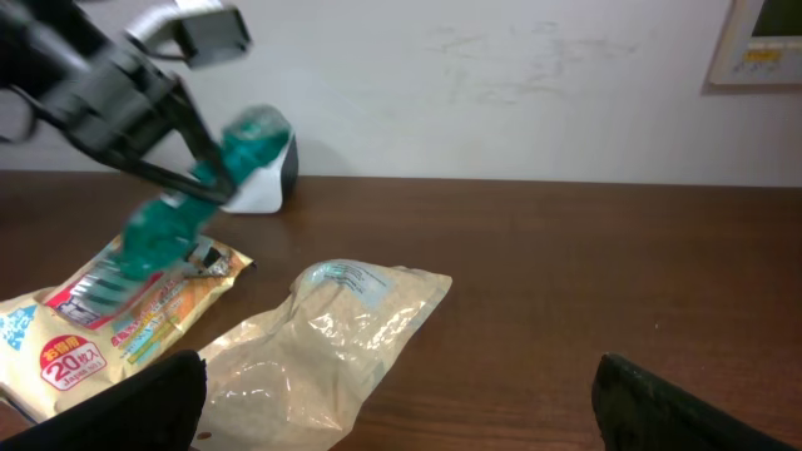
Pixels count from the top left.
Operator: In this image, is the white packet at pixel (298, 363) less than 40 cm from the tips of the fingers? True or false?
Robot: True
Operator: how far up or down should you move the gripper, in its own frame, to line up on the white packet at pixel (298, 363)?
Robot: 12.3 cm down
